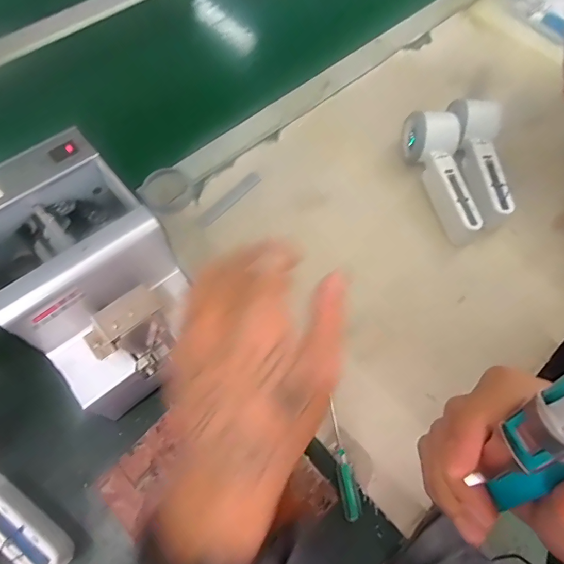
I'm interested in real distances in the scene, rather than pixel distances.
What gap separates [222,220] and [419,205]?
0.231 m

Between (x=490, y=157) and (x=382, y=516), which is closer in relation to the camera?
(x=382, y=516)

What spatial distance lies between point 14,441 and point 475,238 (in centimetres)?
50.5

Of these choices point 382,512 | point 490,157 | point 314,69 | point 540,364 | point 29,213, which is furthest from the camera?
point 314,69

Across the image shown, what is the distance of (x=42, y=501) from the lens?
352 mm

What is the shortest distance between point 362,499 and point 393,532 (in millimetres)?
35

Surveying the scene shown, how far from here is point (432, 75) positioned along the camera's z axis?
0.591 m

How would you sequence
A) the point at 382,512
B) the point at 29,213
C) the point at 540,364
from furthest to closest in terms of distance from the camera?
the point at 540,364
the point at 382,512
the point at 29,213

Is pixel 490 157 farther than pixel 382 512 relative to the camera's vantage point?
Yes

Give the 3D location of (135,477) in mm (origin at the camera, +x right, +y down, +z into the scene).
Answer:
(-115, 154, 326)

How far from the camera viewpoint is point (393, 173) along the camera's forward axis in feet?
1.734

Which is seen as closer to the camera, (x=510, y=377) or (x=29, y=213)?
(x=510, y=377)

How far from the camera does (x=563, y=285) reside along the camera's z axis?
0.455m

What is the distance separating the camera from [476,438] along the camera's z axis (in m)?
0.179

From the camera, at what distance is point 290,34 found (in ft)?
4.581

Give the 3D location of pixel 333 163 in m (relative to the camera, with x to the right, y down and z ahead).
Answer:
(0.066, -0.152, 0.534)

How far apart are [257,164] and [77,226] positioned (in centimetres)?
22.4

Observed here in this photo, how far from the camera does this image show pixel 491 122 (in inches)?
19.21

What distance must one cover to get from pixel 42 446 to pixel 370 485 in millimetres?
295

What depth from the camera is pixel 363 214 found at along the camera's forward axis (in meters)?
0.487

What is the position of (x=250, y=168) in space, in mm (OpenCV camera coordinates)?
(-38, -136, 501)

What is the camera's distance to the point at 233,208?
47.8 cm

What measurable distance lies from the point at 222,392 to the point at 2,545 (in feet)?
0.779
